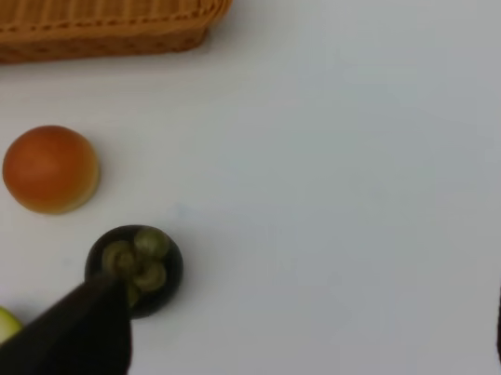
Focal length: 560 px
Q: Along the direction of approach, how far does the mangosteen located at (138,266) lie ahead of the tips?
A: 20.6 centimetres forward.
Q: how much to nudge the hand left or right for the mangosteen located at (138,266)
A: It comes to 10.5 centimetres left.
